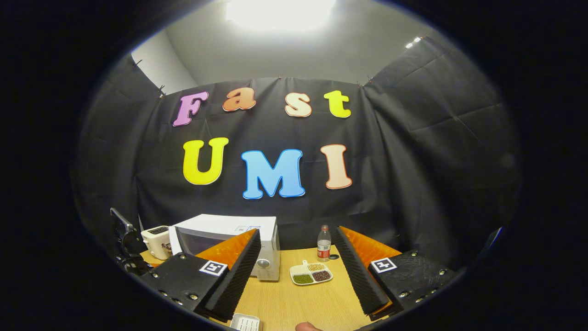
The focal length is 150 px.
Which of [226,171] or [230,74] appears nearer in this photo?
[226,171]

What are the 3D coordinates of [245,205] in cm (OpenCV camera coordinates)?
(-26.7, 22.5, 73.5)

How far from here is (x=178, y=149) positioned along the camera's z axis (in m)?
0.717

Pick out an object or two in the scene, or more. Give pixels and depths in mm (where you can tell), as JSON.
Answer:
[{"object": "water bottle", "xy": [324, 243]}, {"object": "divided dish", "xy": [311, 273], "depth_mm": 422}, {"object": "wooden table", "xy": [294, 303]}]

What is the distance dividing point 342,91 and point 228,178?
107.2 cm

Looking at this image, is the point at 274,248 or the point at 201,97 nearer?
the point at 274,248

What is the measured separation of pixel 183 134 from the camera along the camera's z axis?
0.741 metres

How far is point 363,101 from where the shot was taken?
3.097 ft

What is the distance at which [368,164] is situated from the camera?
853 millimetres

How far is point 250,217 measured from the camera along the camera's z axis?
0.682 meters

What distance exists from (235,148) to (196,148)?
0.264m

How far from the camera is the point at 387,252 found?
0.079 metres

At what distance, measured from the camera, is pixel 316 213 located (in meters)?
0.777

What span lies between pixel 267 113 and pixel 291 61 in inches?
65.88

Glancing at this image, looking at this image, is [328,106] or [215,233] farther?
[328,106]

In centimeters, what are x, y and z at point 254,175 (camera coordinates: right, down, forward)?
(-22.2, 4.1, 77.3)

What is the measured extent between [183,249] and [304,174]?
73.1 centimetres

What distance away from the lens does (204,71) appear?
159.3cm
